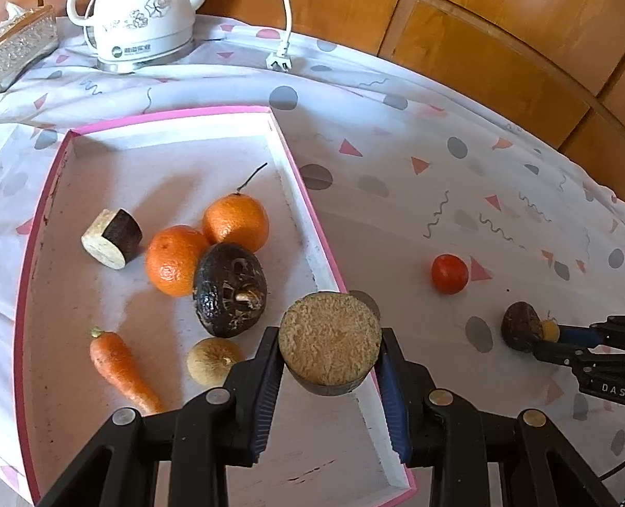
Estimate how far from the lens the carrot near (123, 371) is.
Options: 42 mm | 73 mm | 128 mm
-> 128 mm
Tell me whether the small tan fruit near (214, 360) is closer to the camera than the surface at (405, 168).
Options: No | Yes
-> Yes
depth from camera for the surface at (153, 243)
Options: 291 mm | 156 mm
-> 156 mm
Which is further off, the dark round fruit near (229, 291) or the pink tray near (315, 223)?
Options: the dark round fruit | the pink tray
-> the pink tray
Given the surface at (154, 421) and the surface at (88, 237), return the one farther from the camera.
Options: the surface at (154, 421) | the surface at (88, 237)
-> the surface at (88, 237)
how far away is the surface at (556, 61) from the camera in this shot
Options: 154 mm | 73 mm | 324 mm
-> 324 mm
Camera distance of the surface at (423, 123)?
Options: 747 mm | 344 mm
-> 344 mm
